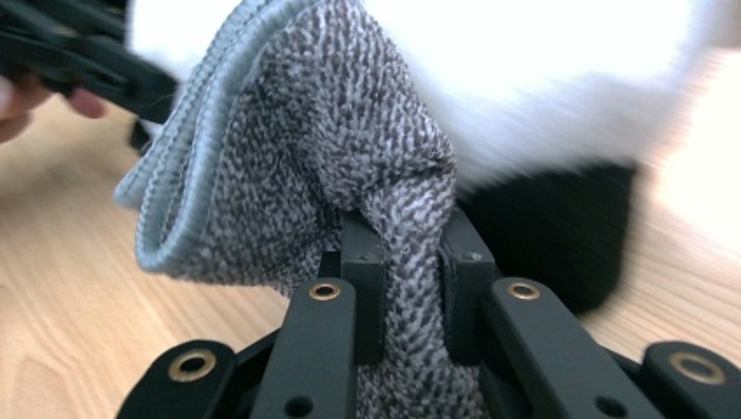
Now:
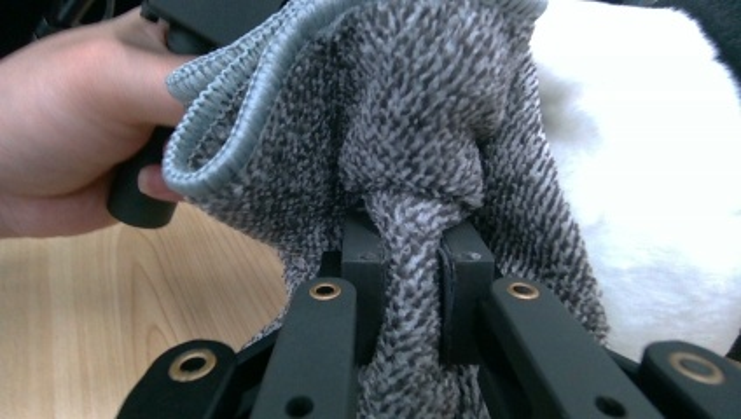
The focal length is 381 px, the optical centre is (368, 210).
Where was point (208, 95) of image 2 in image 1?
moved
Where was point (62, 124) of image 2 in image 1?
out of view
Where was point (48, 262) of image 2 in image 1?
out of view
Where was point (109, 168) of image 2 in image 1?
out of view
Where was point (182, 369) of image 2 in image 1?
on the gripper
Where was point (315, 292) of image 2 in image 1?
on the gripper
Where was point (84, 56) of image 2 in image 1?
out of view
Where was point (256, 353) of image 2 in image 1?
on the gripper
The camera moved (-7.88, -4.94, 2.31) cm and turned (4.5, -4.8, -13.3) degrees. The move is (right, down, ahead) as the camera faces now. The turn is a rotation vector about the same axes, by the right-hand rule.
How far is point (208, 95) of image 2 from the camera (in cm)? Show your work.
Match in image 1: it moved, so can't triangulate
Depth by eye ≈ 8.3 cm
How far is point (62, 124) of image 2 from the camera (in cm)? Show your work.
Match in image 1: out of view, so can't triangulate
Depth by eye ≈ 10.8 cm
